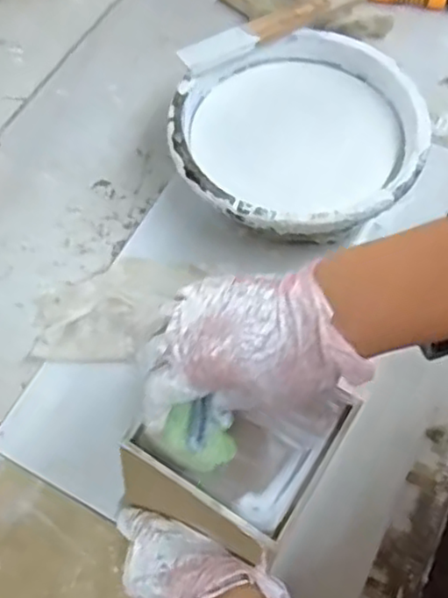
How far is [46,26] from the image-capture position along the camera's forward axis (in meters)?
0.735

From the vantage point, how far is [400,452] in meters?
0.526

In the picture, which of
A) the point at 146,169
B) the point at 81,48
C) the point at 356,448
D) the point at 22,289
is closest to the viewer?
the point at 356,448

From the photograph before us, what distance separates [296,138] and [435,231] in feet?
1.073

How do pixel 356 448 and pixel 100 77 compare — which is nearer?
pixel 356 448

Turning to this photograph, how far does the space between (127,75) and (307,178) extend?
0.237 meters

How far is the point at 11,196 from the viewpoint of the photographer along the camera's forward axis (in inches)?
25.09

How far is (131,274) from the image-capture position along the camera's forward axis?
0.584 m

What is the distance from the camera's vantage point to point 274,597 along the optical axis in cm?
40.7

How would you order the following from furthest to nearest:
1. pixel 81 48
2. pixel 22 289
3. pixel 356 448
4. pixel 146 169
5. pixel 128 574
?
pixel 81 48 > pixel 146 169 > pixel 22 289 > pixel 356 448 > pixel 128 574

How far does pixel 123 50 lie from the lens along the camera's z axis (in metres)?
0.728

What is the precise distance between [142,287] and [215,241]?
0.084 m

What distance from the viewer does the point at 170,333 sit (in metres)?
0.368

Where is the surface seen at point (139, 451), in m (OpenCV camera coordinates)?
(-0.050, 0.090, 0.395)

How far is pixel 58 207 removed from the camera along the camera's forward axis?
25.02 inches

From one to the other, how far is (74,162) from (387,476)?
414 millimetres

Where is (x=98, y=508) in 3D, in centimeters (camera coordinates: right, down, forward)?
(-9.5, 15.7, 50.4)

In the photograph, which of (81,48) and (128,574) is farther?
(81,48)

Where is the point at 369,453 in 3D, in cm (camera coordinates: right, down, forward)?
(11.4, 12.1, 52.6)

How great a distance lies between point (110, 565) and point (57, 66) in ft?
1.676

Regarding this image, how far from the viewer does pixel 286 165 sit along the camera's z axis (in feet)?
2.085

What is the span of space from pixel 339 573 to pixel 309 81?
436 mm
